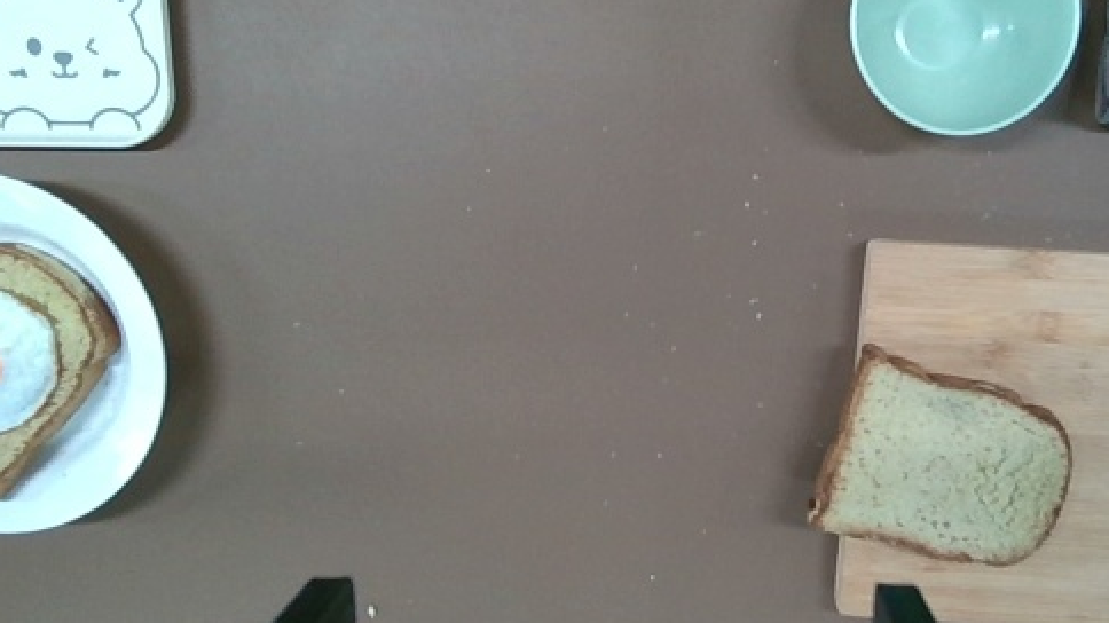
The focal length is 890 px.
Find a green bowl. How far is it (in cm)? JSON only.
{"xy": [968, 3], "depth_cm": 50.0}
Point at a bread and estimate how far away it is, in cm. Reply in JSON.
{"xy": [942, 468], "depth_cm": 52.7}
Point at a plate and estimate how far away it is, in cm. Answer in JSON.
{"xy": [83, 468], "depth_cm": 55.7}
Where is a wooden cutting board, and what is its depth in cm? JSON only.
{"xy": [1096, 335], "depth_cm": 52.8}
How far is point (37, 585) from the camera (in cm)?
59.3
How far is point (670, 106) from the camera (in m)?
0.529
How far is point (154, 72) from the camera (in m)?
0.532
